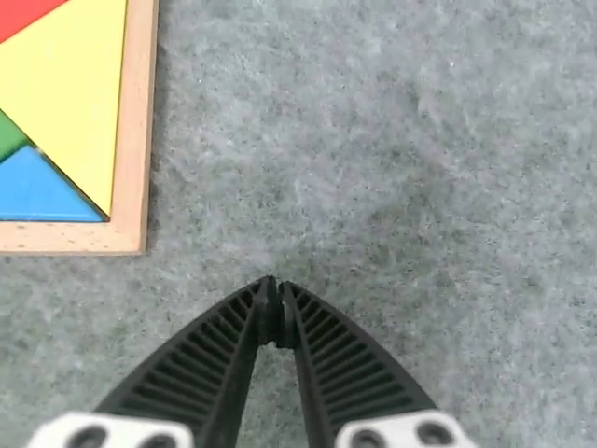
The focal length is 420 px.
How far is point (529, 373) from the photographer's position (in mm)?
163

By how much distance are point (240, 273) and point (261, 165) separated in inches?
1.68

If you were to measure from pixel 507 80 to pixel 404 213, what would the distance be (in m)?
0.086

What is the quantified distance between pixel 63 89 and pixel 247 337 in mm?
114

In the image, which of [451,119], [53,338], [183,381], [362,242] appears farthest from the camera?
[451,119]

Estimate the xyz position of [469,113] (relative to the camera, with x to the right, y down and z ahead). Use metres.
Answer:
(0.071, -0.049, 0.186)

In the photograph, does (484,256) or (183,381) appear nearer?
(183,381)

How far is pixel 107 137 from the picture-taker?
147mm

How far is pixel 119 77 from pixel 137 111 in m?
0.016

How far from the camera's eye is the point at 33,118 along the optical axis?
146 mm

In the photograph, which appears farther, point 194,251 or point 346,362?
point 194,251

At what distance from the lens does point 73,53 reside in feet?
0.506

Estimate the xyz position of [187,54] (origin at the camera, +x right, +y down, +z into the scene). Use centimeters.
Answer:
(-4.8, -6.8, 16.8)

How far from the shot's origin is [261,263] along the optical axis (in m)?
0.154

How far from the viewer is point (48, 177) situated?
0.467 feet

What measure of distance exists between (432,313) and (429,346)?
1.3cm

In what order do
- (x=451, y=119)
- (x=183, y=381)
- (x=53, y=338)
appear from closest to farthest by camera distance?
(x=183, y=381) → (x=53, y=338) → (x=451, y=119)

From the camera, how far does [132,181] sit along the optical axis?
14.3 centimetres

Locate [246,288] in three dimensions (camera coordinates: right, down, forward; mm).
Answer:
(-18, 19, 121)

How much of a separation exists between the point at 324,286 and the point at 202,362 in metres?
0.068

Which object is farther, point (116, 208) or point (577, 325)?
point (577, 325)

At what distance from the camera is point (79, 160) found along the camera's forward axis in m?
0.144

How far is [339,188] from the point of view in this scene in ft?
0.547
